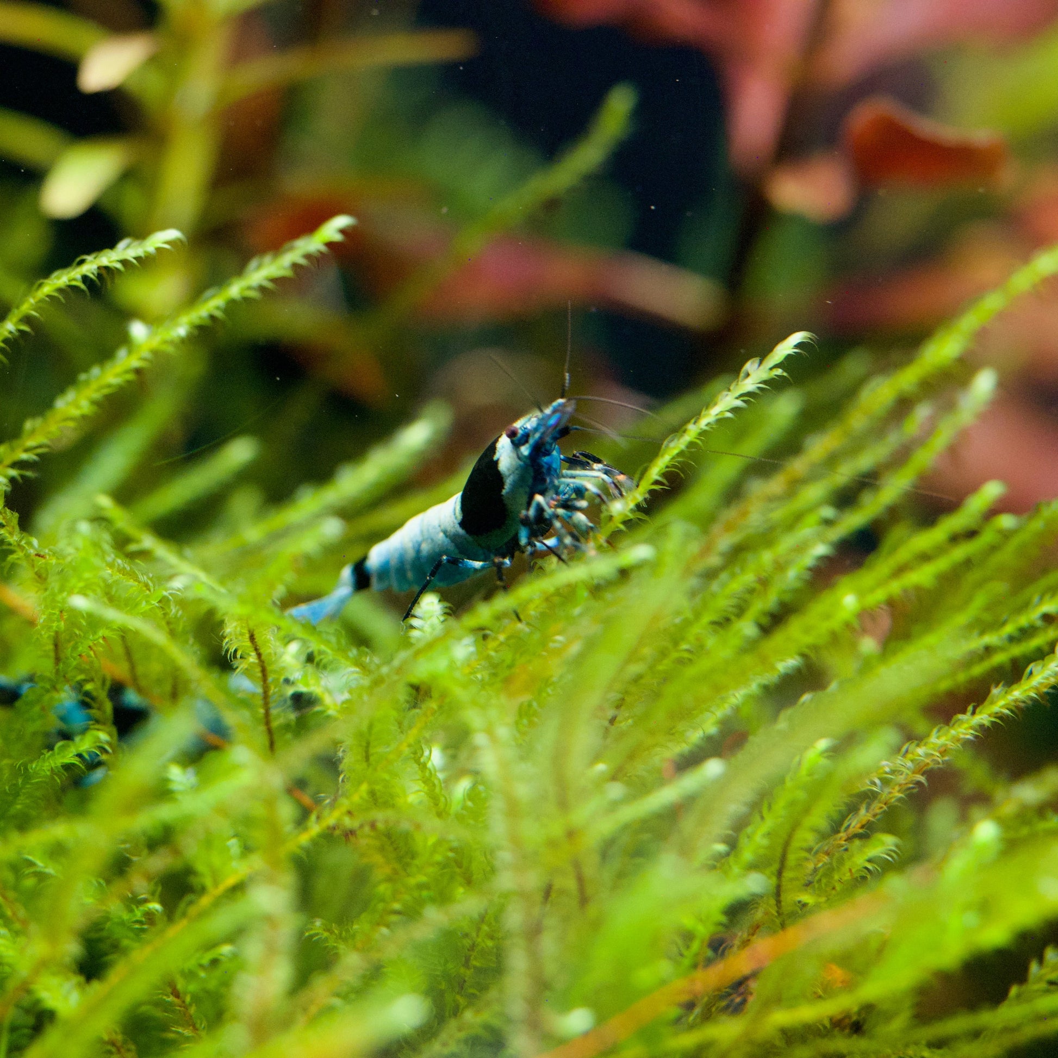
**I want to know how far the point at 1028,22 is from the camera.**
In this image, the depth of the point at 1028,22 is roughly 126mm.

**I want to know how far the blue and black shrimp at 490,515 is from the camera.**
In this image, the depth of the blue and black shrimp at 490,515 is roughly 73mm.

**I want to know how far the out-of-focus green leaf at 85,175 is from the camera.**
In this image, the depth of the out-of-focus green leaf at 85,175 is roughly 107mm.

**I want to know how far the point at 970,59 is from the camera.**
In this image, the depth of the point at 970,59 is roughly 138mm.

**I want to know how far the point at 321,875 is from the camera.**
In this image, the depth of the point at 321,875 is roughly 81mm.

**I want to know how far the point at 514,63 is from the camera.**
In this image, the depth of the point at 514,63 is roughly 93mm.

